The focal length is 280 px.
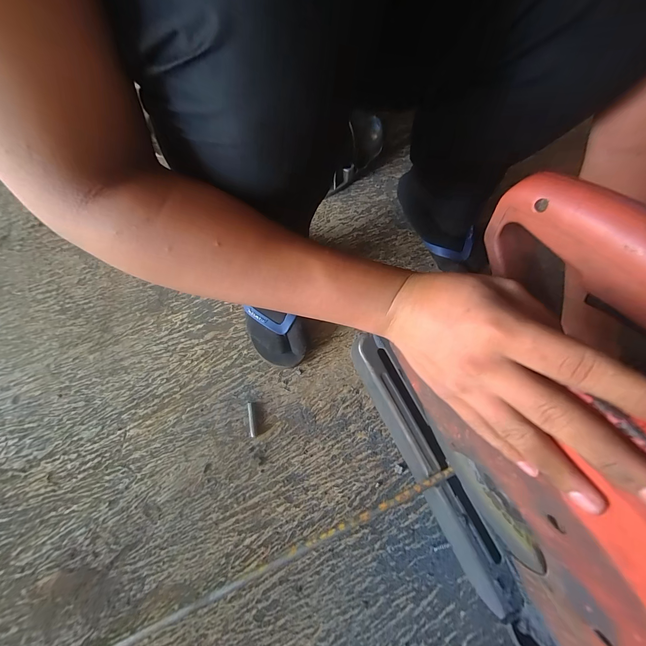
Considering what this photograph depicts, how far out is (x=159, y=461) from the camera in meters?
0.470

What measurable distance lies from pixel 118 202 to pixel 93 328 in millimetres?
490

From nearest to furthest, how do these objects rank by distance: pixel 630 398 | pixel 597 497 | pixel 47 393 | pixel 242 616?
pixel 630 398, pixel 597 497, pixel 242 616, pixel 47 393

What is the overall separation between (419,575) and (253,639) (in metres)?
0.262

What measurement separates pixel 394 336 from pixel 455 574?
462 mm

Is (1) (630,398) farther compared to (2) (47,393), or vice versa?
(2) (47,393)

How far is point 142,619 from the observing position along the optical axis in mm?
415

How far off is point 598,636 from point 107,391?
25.66 inches

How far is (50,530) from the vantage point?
44.1cm

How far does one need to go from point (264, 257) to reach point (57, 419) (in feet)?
1.812

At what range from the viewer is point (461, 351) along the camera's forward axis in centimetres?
16.0

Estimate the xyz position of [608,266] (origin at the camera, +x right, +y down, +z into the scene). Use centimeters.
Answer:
(16.9, -3.3, 16.7)

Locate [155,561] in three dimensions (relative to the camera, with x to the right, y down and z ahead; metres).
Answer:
(-0.258, 0.367, 0.434)

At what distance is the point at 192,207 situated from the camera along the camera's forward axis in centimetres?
17.2

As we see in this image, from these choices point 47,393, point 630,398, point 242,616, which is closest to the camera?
point 630,398

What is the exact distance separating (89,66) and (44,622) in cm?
69.1

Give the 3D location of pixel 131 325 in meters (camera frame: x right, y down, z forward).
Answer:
(-0.362, 0.005, 0.534)

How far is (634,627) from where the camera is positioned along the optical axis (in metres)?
0.156

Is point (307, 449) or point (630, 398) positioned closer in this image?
point (630, 398)

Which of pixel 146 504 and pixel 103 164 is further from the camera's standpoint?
pixel 146 504

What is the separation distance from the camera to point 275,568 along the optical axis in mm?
435

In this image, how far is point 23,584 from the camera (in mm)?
422

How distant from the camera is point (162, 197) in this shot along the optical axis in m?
0.166
